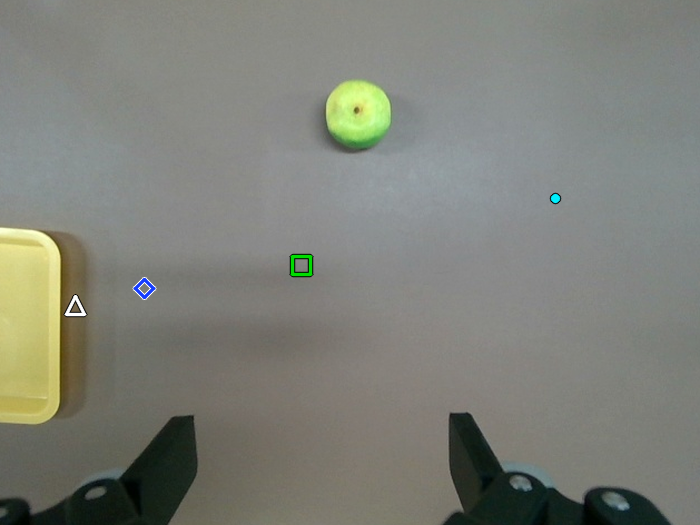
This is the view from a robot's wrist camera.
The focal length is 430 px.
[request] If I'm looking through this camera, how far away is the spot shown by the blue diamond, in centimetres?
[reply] 59.0 cm
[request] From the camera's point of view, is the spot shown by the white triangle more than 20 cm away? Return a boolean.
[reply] True
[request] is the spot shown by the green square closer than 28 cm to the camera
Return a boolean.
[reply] False
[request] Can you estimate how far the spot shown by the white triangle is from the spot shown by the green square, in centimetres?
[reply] 32.0 cm
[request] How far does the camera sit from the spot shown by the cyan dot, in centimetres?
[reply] 58.2 cm
